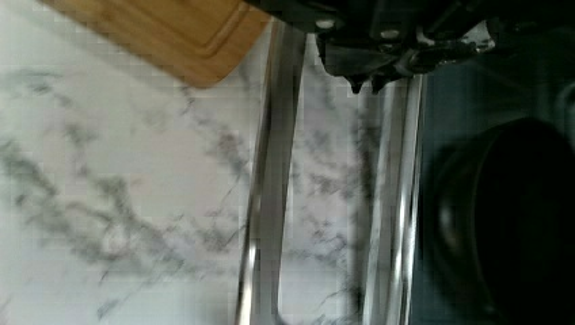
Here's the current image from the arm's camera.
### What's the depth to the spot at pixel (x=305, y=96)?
About 34.1 centimetres

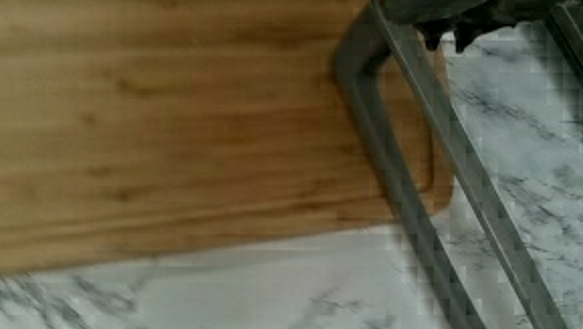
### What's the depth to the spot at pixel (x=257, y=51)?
About 41.8 centimetres

